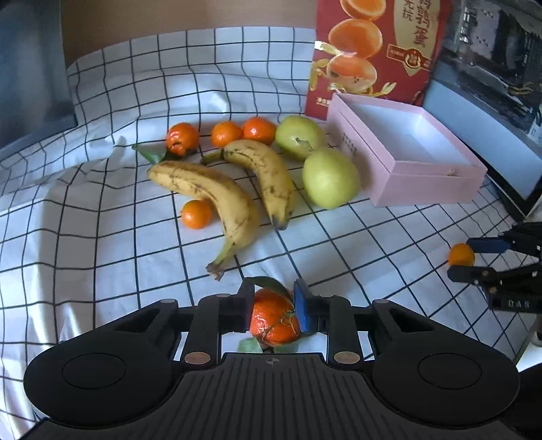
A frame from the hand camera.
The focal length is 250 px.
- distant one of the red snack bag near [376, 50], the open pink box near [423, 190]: red snack bag
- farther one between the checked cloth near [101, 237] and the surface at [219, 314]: checked cloth near [101, 237]
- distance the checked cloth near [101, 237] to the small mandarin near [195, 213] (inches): 5
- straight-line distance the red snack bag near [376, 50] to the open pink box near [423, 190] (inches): 10
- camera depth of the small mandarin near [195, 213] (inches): 9
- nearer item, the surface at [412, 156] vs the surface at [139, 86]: surface at [139, 86]
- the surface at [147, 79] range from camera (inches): 12
